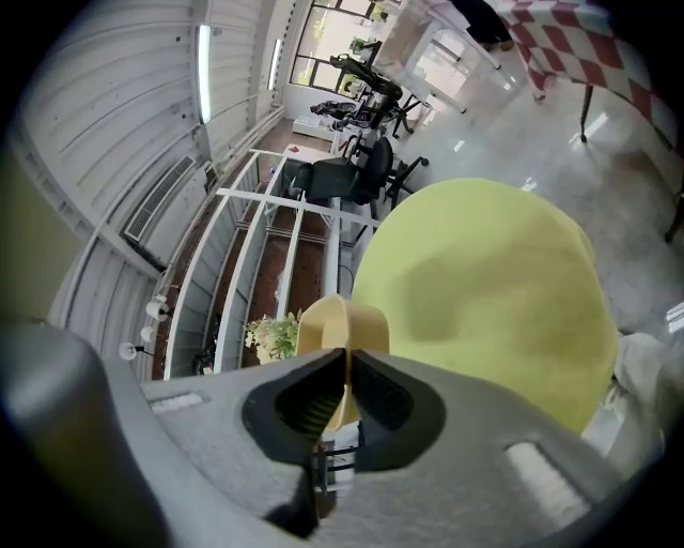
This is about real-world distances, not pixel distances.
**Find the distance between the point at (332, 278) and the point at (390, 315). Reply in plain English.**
From the point at (332, 278) to the point at (390, 315) it is 1.29 metres.

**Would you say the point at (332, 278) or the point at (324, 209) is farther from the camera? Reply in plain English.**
Between the point at (332, 278) and the point at (324, 209), the one lying at greater depth is the point at (324, 209).

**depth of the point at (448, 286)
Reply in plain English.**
The range from the camera to the point at (448, 286) is 0.23 metres.

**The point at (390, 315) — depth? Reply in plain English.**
Looking through the camera, the point at (390, 315) is about 0.36 metres away.

